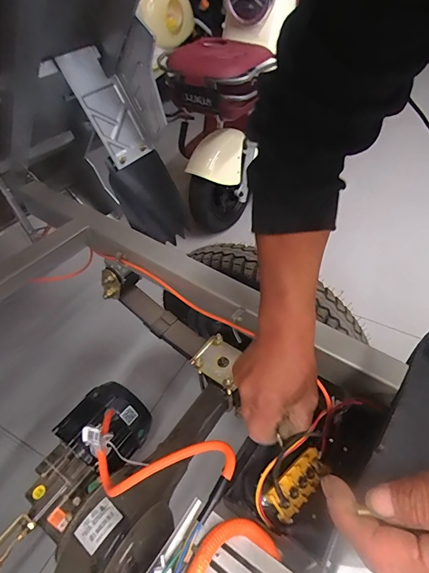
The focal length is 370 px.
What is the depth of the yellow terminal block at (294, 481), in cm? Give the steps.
Edges: (312, 447), (263, 510)
True span ≈ 9.3 cm
Apparent span = √((312 - 263)² + (510 - 447)²) = 80 px
Depth = focal length · true span / apparent span = 370 · 9.3 / 80 = 43.0 cm
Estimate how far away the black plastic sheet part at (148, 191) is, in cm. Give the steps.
Edges: (133, 161), (175, 245)
True span ≈ 19.7 cm
Apparent span = √((175 - 133)² + (245 - 161)²) = 94 px
Depth = focal length · true span / apparent span = 370 · 19.7 / 94 = 77.5 cm
